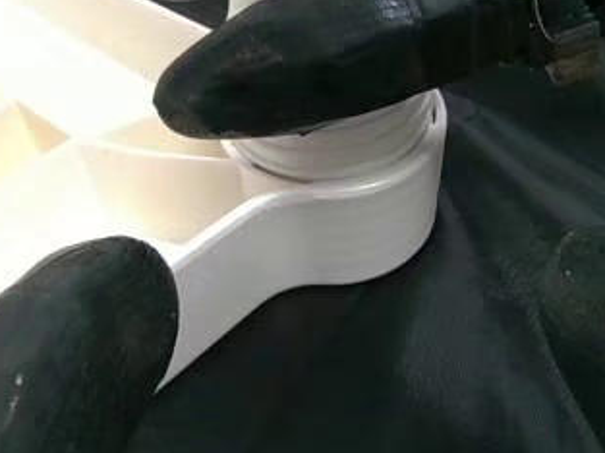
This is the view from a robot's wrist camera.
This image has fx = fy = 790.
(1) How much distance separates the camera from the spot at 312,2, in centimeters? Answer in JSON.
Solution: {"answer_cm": 13.8}
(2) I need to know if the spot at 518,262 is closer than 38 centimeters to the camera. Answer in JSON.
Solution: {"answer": true}
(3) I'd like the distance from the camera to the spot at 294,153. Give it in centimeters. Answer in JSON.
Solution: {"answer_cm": 17.3}
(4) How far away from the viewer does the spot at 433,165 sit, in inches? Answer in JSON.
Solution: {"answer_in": 7.5}
